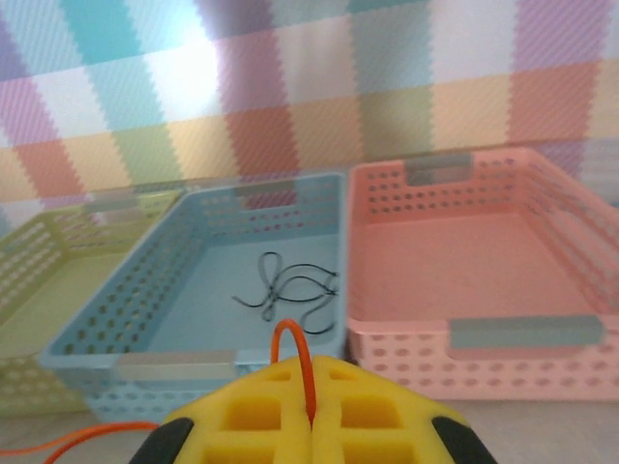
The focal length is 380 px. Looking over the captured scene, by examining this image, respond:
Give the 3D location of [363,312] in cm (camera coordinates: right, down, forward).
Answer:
(5.4, 7.4, 35.3)

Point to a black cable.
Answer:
(290, 286)

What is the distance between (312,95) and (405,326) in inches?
13.33

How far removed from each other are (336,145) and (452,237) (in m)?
0.186

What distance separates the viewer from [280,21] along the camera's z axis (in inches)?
17.24

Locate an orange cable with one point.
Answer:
(302, 362)

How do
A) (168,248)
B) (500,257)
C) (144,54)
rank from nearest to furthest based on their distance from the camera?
(500,257) → (168,248) → (144,54)

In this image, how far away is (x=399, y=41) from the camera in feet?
1.407

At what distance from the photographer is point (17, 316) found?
45.4 centimetres

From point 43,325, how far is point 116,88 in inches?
12.30

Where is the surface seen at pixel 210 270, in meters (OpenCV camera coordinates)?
(-0.118, 0.046, 0.473)

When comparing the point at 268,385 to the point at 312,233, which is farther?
the point at 312,233

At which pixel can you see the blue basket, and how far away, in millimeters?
(106, 319), 325 millimeters

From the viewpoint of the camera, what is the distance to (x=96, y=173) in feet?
1.888

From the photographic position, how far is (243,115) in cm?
49.8

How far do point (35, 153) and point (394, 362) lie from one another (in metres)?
0.608

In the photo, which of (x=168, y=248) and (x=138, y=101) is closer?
(x=168, y=248)

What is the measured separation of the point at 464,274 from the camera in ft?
1.257

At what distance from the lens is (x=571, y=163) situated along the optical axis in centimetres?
46.5

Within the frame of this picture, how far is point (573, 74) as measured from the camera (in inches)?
16.52
